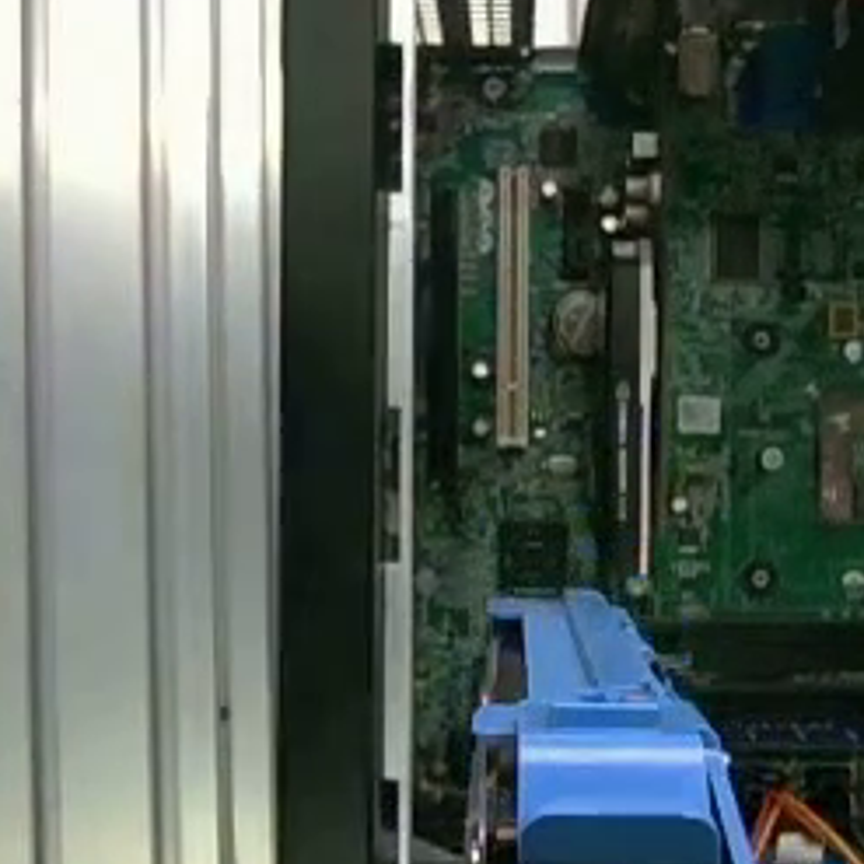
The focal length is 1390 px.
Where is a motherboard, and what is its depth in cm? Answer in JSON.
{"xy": [813, 393], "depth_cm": 43.5}
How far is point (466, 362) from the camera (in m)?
0.434
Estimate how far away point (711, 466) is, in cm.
43.5
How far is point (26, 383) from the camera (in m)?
0.458
